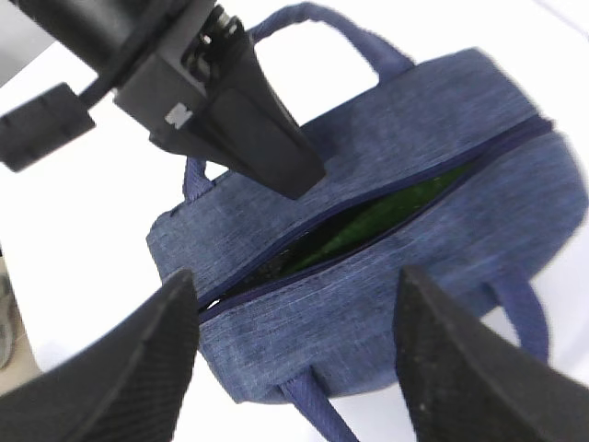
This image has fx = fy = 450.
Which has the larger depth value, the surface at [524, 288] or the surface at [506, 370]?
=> the surface at [524, 288]
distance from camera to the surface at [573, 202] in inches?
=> about 7.1 inches
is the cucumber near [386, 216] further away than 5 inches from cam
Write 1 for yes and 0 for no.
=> 1
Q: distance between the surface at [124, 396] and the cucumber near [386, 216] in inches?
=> about 6.0 inches
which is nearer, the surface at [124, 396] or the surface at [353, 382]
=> the surface at [124, 396]
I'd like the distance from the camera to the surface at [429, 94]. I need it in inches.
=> about 8.1 inches
